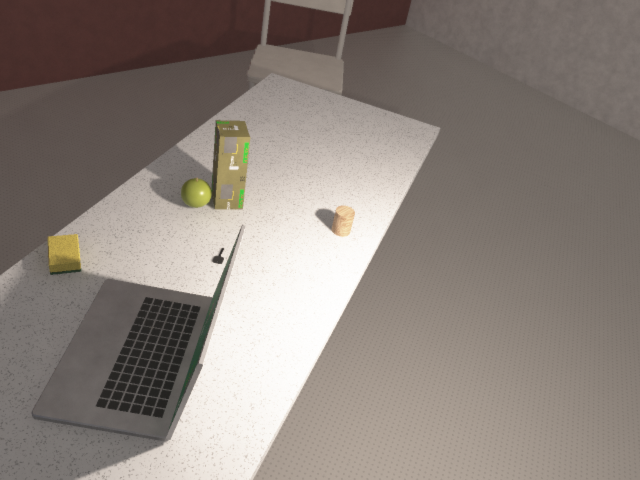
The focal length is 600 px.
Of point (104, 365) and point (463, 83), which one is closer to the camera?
point (104, 365)

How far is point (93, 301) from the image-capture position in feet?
3.81

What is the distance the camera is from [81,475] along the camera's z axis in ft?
2.97

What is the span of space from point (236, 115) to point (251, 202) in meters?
0.46

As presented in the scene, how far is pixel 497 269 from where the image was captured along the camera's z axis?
2620 millimetres

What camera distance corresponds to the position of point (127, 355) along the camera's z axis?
107.5 cm

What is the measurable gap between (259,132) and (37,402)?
106.0 centimetres

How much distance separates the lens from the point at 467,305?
240.2 centimetres

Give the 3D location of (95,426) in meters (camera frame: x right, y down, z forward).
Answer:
(-0.361, 0.300, 0.959)

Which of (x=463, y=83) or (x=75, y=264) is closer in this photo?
(x=75, y=264)

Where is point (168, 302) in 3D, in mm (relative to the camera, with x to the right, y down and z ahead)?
(-302, 125, 1190)

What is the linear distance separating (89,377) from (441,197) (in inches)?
89.27

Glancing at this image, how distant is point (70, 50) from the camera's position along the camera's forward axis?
10.610 feet

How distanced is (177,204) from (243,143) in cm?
23.8

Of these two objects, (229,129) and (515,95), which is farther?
(515,95)

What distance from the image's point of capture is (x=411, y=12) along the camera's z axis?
16.321ft

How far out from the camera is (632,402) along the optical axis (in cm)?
214.1
